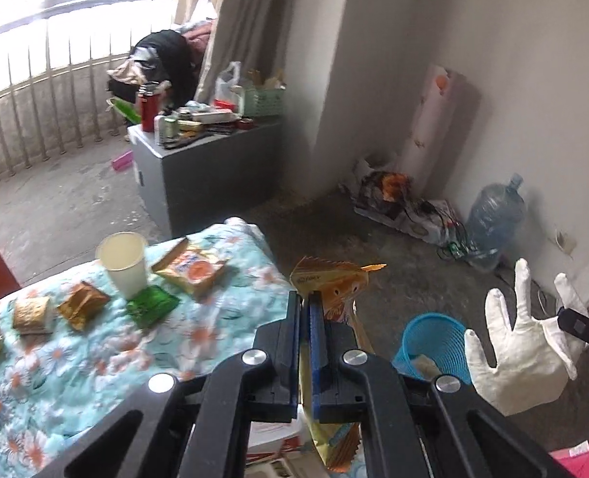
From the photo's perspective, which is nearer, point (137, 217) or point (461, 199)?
point (137, 217)

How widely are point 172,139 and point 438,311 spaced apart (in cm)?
121.6

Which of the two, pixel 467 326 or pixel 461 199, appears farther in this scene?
pixel 461 199

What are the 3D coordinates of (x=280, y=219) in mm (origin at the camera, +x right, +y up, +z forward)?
(-63, 90, 1360)

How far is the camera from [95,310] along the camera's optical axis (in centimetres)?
35.9

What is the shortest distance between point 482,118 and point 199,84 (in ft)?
4.512

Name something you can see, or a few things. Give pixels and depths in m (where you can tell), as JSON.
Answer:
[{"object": "white glove", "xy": [517, 355]}, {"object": "cluttered grey cabinet", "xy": [207, 176], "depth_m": 1.078}, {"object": "floral quilt", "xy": [120, 355], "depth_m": 0.329}, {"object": "paper cup", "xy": [126, 264], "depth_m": 0.353}]

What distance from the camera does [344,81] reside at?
3.785 ft

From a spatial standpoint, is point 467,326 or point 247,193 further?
point 247,193

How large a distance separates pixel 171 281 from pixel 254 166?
2.987 feet

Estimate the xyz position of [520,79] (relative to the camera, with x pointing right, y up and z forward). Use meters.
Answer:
(1.071, 0.754, 0.952)

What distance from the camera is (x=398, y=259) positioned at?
1.274m

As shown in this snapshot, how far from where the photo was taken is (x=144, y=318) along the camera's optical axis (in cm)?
36.7

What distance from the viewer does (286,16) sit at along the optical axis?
106.3 centimetres

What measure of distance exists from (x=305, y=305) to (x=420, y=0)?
1.748 metres

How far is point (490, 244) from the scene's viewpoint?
1215mm

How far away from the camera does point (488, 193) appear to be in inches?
46.21

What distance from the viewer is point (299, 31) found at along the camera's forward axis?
107.0 centimetres
